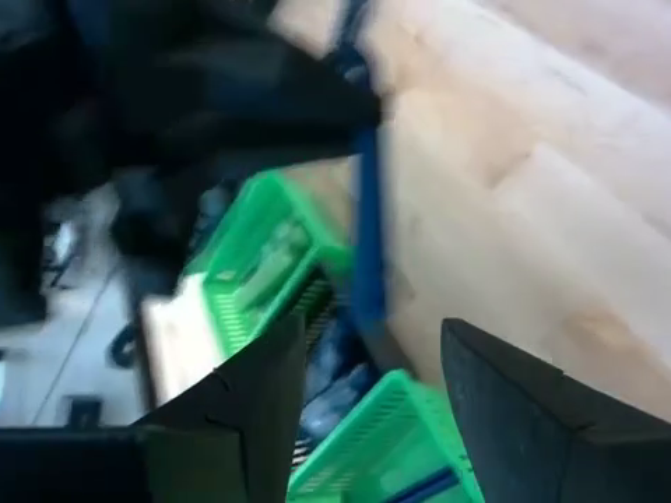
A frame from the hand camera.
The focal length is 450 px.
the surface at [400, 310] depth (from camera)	338 millimeters
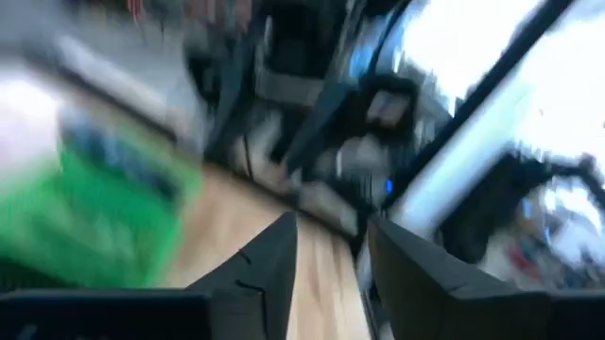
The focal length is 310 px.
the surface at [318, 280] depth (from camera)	494 millimeters
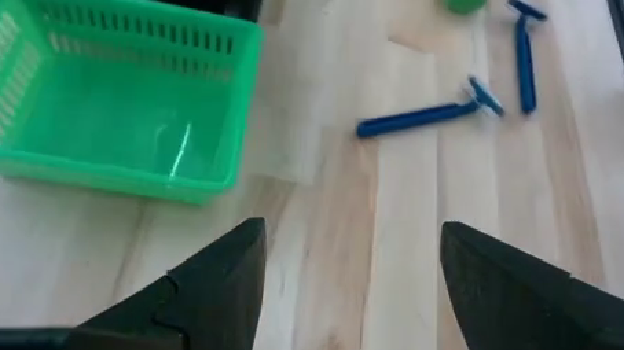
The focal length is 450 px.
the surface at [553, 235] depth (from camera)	314 millimeters
